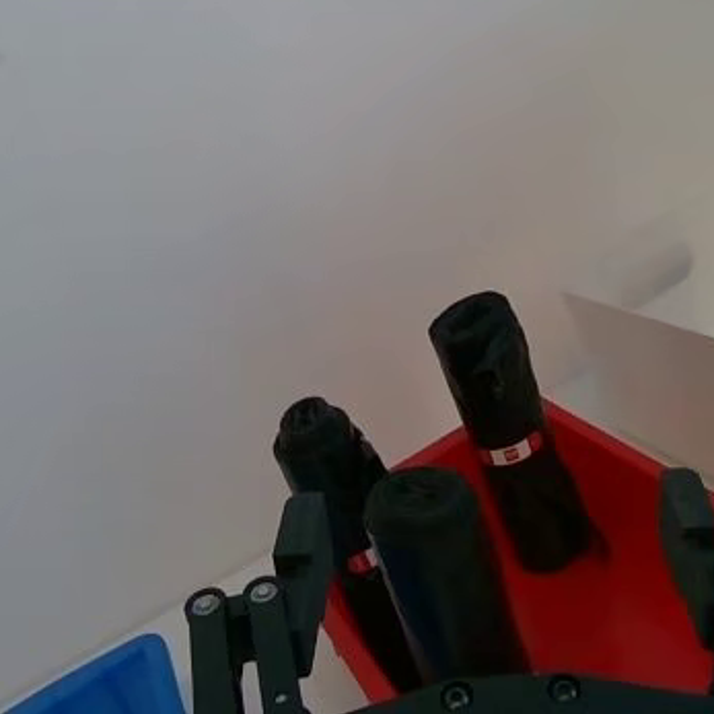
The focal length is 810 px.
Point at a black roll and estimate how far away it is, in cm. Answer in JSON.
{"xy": [439, 573], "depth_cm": 27.5}
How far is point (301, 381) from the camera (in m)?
0.533
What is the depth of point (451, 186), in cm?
56.1
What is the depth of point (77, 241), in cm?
45.2
